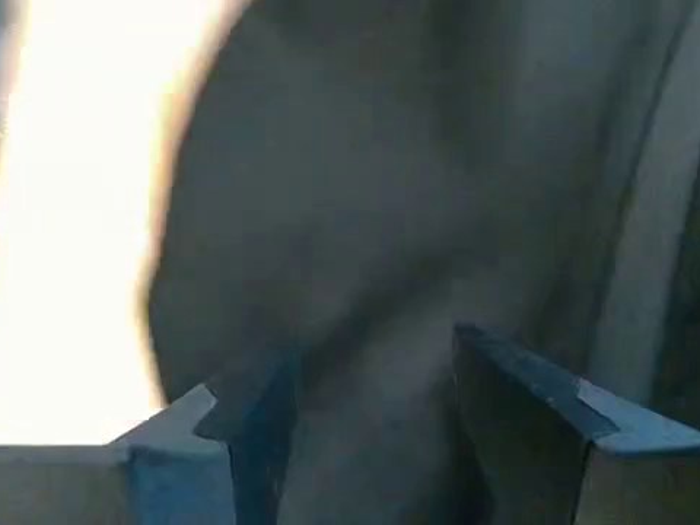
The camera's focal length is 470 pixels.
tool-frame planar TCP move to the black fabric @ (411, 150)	25 millimeters to the right, 27 millimeters up.
